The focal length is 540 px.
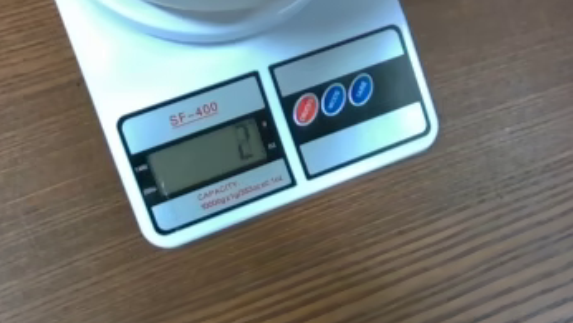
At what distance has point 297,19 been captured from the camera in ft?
0.824

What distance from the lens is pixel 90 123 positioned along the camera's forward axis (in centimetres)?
24.7

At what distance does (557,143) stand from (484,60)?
2.36 inches

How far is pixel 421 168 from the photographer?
284 mm

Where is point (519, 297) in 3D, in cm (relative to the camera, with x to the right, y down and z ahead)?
(12.1, 7.1, 28.8)

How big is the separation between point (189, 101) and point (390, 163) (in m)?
0.101

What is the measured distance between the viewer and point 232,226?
0.844ft

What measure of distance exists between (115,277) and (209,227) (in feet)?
0.167

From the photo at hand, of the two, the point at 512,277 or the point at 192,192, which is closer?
the point at 192,192

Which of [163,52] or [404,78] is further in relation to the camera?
[404,78]

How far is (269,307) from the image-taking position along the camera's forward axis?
0.843ft

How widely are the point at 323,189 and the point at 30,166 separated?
0.461 feet

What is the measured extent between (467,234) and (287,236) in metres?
0.096

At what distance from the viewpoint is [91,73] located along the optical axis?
0.749ft

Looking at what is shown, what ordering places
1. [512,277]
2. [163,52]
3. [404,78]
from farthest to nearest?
[512,277] > [404,78] > [163,52]

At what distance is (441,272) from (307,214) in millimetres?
76

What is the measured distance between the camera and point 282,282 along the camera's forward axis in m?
0.260

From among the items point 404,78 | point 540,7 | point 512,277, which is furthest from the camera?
point 540,7

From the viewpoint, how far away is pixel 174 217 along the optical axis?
23.4 cm

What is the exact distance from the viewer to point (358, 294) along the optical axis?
268mm

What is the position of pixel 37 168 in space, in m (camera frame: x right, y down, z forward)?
(-0.116, 0.003, 0.239)

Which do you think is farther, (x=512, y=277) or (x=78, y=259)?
(x=512, y=277)

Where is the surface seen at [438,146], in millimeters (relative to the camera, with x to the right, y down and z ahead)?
(78, -7, 287)
